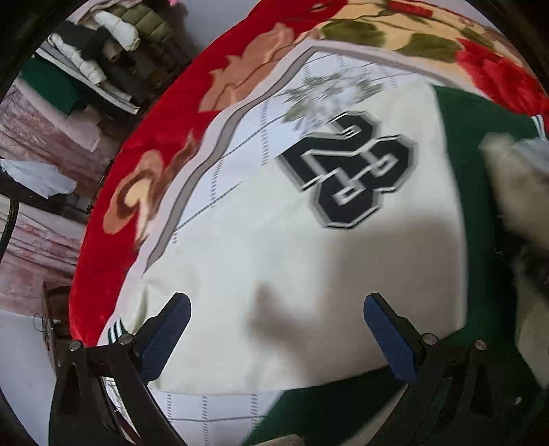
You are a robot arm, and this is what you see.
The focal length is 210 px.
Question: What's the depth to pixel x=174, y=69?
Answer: About 1086 millimetres.

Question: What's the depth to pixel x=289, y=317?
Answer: About 133 millimetres.

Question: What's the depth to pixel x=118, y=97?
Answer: About 664 millimetres.

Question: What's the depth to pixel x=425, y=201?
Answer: About 117 millimetres.

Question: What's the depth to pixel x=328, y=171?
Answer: About 152 millimetres.

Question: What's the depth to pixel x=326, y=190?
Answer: About 149 millimetres.

